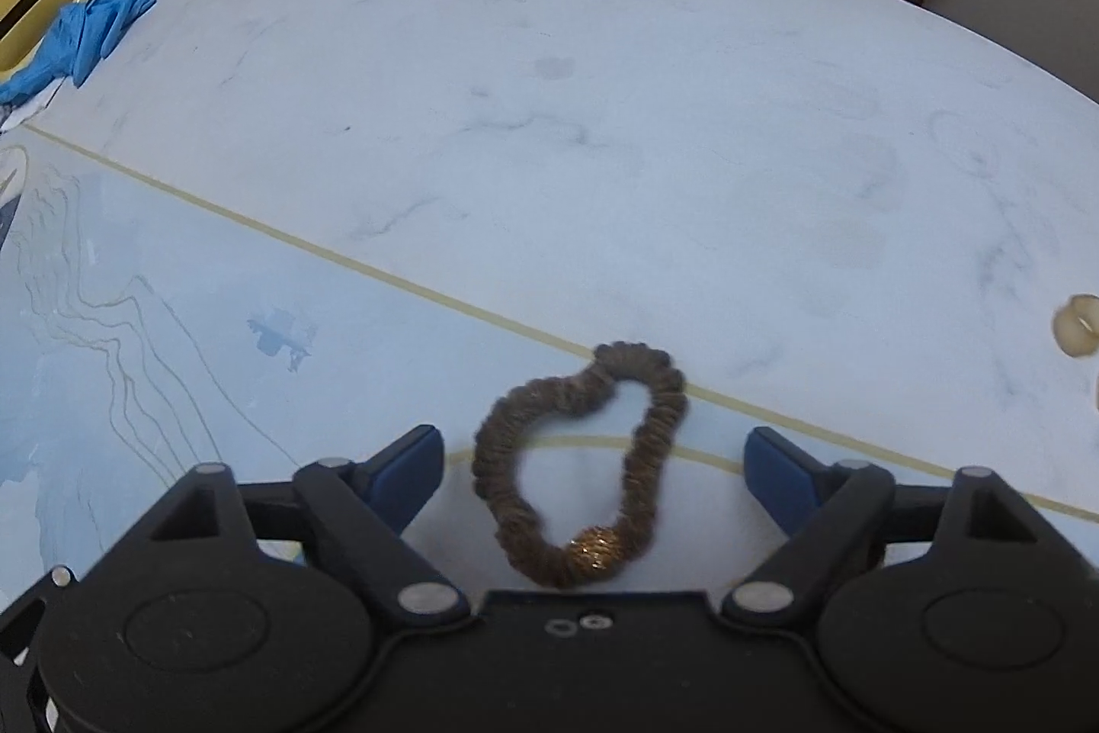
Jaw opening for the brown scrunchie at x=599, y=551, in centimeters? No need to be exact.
around 6cm
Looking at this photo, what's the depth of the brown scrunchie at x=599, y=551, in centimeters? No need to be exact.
around 15cm
